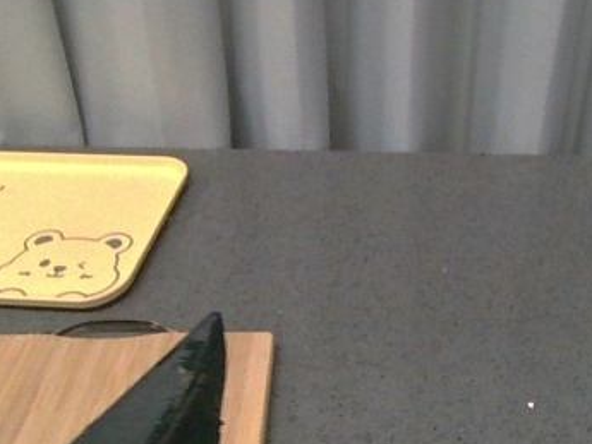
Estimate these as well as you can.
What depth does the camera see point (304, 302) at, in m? about 0.544 metres
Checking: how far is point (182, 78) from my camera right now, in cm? about 72.3 centimetres
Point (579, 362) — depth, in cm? about 47.1 centimetres
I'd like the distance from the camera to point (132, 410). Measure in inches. about 3.2 inches
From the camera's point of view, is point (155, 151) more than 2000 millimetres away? no
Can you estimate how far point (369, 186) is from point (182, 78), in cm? about 22.7 centimetres
